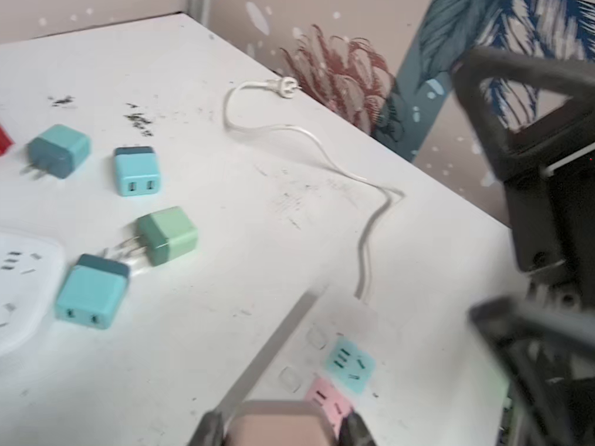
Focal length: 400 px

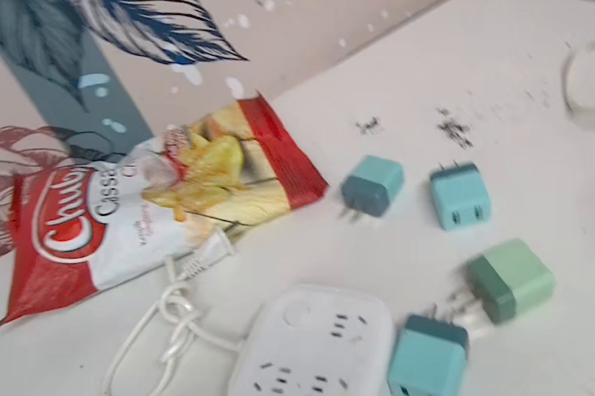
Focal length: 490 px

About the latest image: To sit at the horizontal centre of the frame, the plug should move left.
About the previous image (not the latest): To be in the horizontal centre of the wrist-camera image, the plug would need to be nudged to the right.
